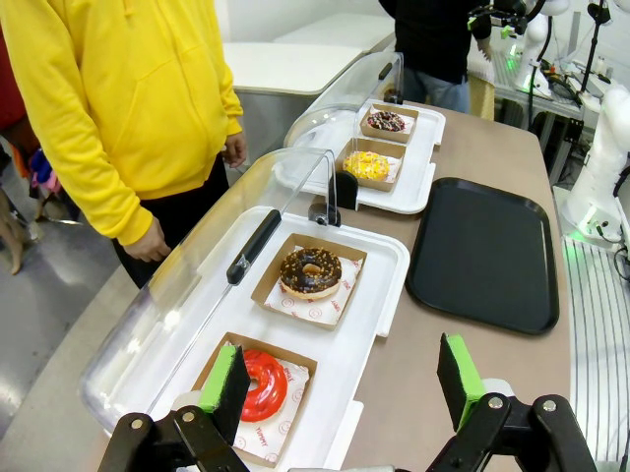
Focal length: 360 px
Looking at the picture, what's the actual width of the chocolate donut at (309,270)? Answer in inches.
3.5 in
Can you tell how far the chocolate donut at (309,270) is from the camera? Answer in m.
0.529 m
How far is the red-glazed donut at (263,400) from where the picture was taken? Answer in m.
0.384 m
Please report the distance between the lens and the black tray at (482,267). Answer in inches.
22.0 in
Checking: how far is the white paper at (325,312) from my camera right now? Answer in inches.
19.8 in
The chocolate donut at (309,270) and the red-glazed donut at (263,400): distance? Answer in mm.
209 mm
